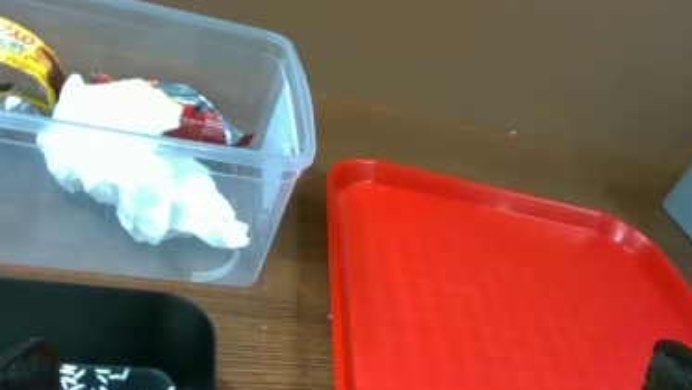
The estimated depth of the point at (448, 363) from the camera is 0.355 m.
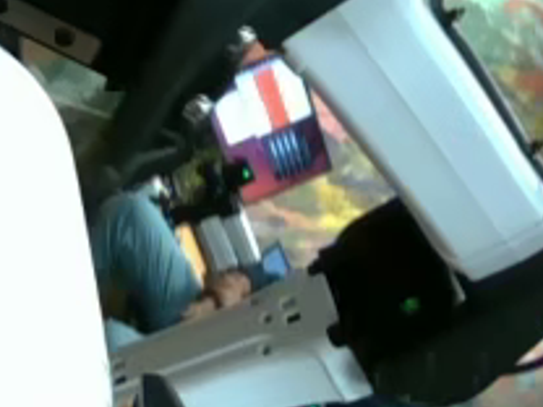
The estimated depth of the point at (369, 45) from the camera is 0.332 m.
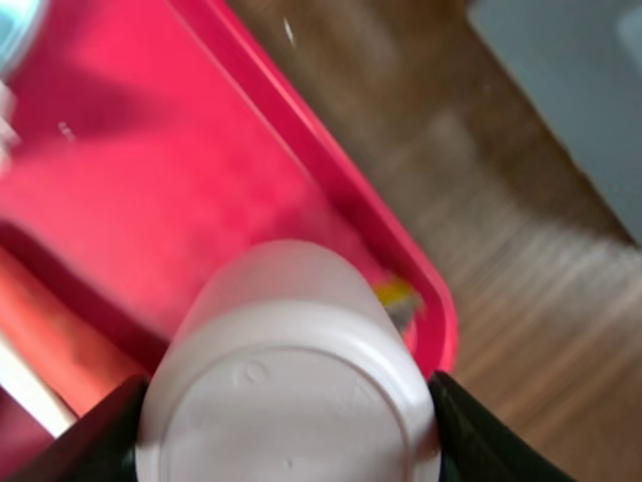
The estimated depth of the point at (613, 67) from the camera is 0.164 m.
